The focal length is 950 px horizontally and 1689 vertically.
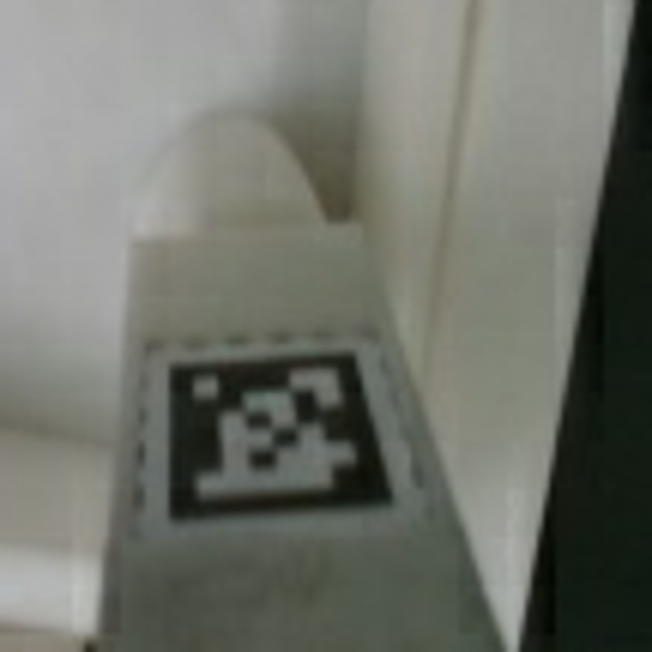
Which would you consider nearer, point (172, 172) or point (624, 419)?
point (172, 172)

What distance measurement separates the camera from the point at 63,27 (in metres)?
0.15

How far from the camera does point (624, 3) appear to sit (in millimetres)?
134

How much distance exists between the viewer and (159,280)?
101 millimetres

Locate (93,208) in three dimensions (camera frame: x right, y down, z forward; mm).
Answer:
(-38, -11, 154)

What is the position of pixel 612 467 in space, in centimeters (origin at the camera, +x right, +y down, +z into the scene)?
(5.2, 1.4, 18.2)

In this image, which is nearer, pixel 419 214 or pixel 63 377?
pixel 419 214

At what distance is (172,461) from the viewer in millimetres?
82

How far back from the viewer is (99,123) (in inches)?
5.97

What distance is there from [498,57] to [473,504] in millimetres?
38

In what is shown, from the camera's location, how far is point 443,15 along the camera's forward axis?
0.13m

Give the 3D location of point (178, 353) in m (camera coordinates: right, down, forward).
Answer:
(-0.014, 0.002, 0.092)

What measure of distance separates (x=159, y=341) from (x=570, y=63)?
0.07 meters

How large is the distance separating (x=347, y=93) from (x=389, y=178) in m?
0.02

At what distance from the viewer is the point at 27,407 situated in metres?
0.16

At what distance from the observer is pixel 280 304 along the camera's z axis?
3.91 inches

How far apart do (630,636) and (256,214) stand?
3.51 inches

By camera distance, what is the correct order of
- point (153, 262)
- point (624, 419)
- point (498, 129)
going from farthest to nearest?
point (624, 419) → point (498, 129) → point (153, 262)

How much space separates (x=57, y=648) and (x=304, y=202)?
0.06 meters

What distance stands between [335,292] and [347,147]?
0.06 metres

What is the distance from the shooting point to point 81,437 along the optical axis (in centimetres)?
16.1

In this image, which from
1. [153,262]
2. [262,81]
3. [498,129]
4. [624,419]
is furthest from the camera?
[624,419]

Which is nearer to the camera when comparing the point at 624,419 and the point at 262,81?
the point at 262,81
